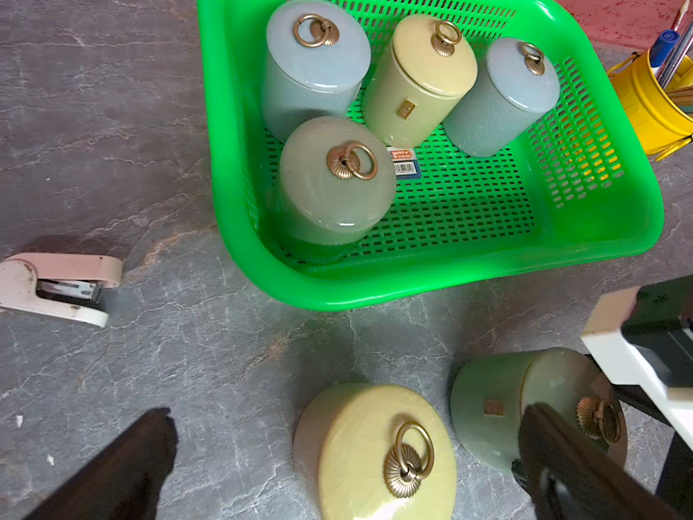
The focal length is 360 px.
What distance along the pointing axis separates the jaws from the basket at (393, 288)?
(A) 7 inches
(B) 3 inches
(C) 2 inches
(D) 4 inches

D

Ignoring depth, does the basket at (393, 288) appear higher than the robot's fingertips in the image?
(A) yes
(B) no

A

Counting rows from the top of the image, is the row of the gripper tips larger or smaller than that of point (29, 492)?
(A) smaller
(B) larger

A

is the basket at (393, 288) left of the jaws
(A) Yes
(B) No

B

